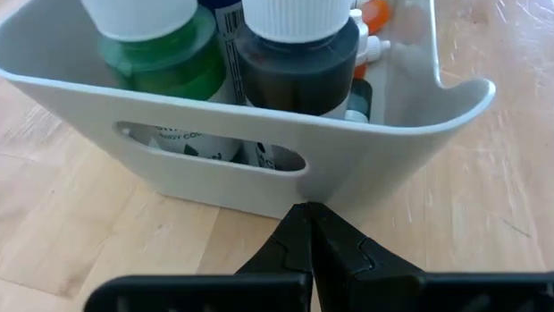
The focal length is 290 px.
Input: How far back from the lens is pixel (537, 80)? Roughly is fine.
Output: 18 cm
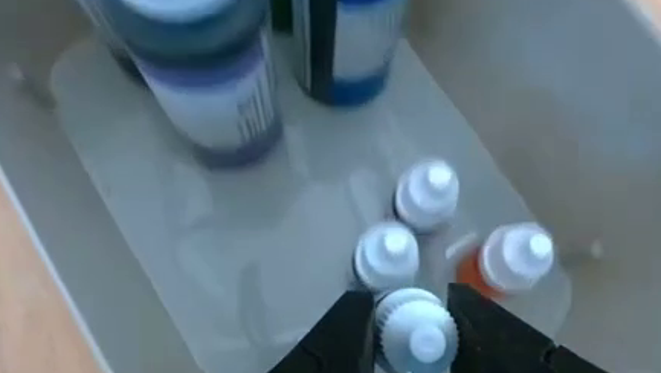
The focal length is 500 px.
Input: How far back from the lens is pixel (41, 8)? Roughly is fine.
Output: 17 cm
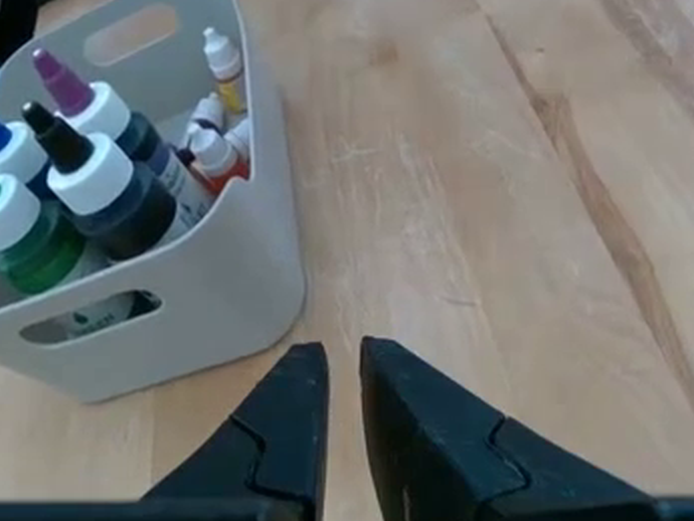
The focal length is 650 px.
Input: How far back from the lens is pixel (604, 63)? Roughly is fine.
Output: 30 cm
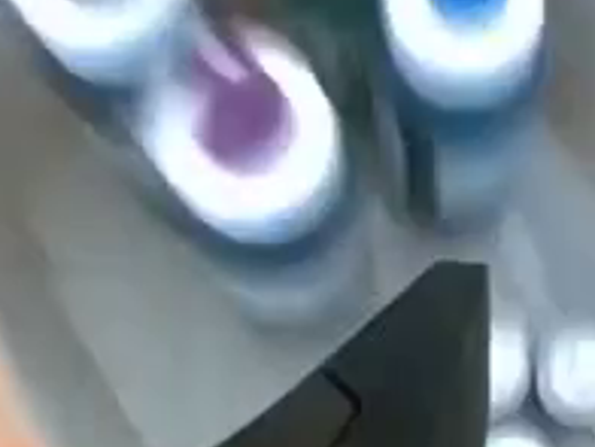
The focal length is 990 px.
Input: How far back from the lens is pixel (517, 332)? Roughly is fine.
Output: 23 cm
